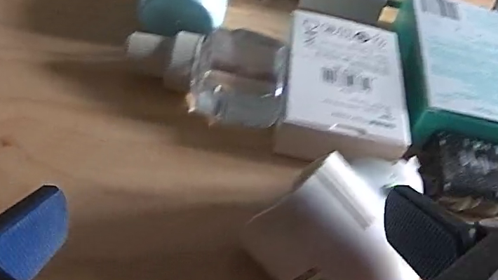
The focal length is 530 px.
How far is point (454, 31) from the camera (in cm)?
24.1
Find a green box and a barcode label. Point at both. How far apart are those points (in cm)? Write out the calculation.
Green box: pixel (466, 72), depth ≈ 22.0 cm
Barcode label: pixel (333, 76), depth ≈ 21.3 cm
Gap in the image plane ≈ 6.3 cm
Depth gap = 22.0 - 21.3 = 0.7 cm
Straight-line distance = √(gap in the image plane² + depth gap²) = √(6.3² + 0.7²) = 6.3 cm
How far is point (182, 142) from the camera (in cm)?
20.8
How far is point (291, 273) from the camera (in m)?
0.16
